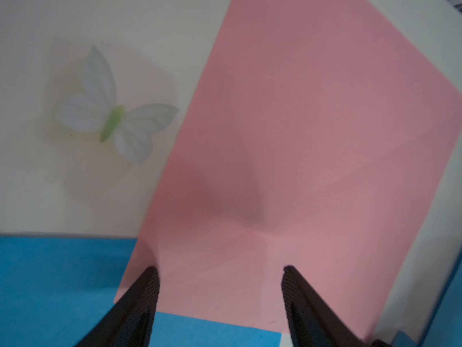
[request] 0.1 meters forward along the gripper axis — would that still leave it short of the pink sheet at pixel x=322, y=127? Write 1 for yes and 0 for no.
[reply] 0
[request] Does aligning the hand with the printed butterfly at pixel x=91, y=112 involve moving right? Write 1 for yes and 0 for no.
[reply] 0
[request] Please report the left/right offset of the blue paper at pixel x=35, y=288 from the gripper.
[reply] 0.083 meters to the left
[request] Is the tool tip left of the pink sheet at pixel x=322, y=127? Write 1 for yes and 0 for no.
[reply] 1
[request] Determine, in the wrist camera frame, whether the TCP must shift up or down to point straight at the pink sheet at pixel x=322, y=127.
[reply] Up
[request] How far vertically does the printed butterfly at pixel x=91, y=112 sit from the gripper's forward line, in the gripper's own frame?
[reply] 0.070 meters up
